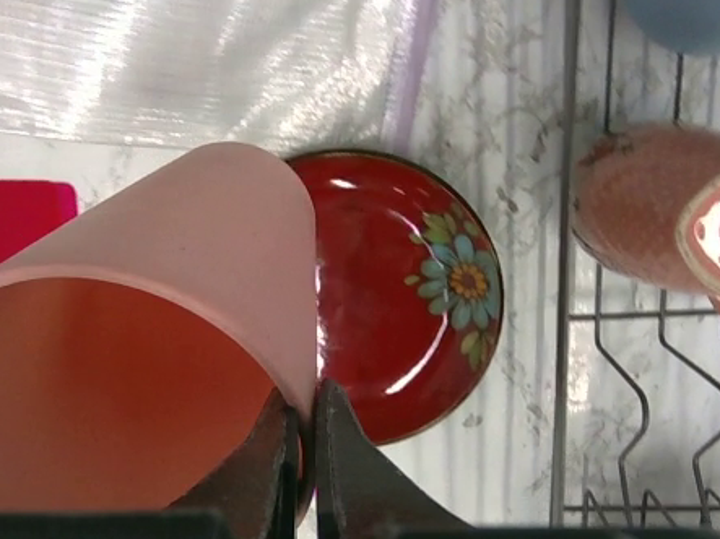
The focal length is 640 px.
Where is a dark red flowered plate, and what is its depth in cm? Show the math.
Pixel: (408, 270)
Endpoints: (386, 154), (423, 428)
Size in pixels = √((423 - 386)² + (428 - 154)²) = 276 px
Physical size ≈ 14.4 cm
Depth = focal length × physical size / size in pixels = 640 × 14.4 / 276 = 33.4 cm
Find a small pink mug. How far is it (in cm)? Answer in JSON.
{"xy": [693, 210], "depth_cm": 20.5}
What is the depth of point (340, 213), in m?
0.321
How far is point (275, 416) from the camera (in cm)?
11.9
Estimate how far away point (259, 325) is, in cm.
12.0
